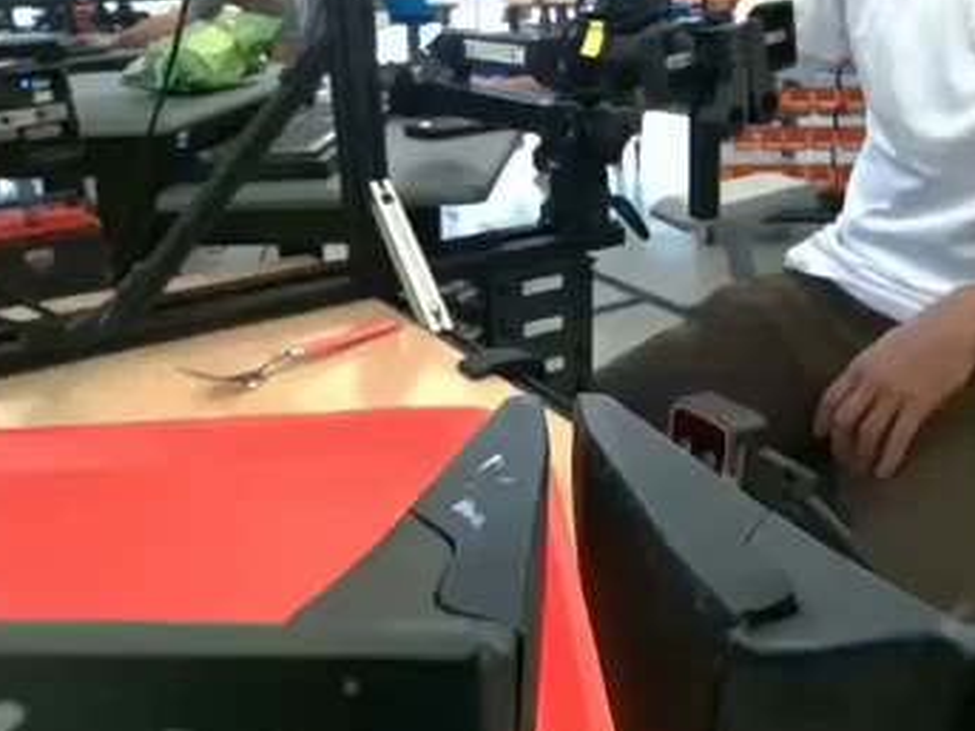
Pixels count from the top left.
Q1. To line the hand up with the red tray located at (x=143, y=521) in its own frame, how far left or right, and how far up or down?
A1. Shift 18.7 cm to the left and 22.7 cm down.

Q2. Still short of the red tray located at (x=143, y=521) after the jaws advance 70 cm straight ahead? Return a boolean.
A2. false

